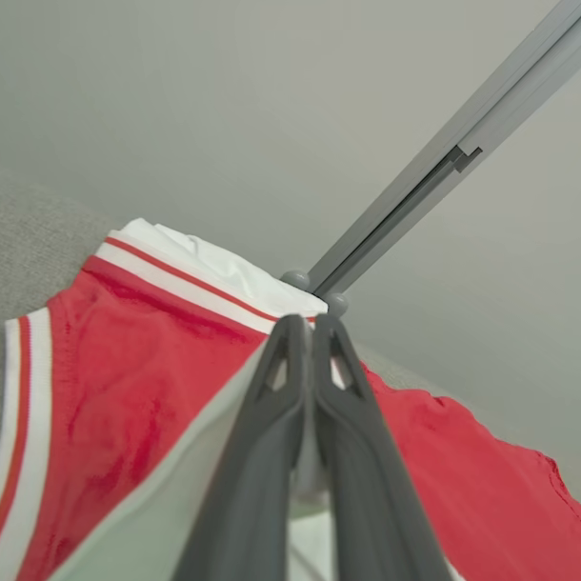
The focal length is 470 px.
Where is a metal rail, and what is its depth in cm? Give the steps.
Position in the image: (473, 141)
Opposite edges: (464, 104), (502, 142)
Span in the image = √((502 - 464)² + (142 - 104)²) = 54 px
Physical span ≈ 6.4 cm
Depth = focal length × physical span / span in the image = 470 × 6.4 / 54 = 55.7 cm
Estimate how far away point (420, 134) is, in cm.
52.9
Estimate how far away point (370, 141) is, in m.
0.531
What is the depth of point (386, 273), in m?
0.654
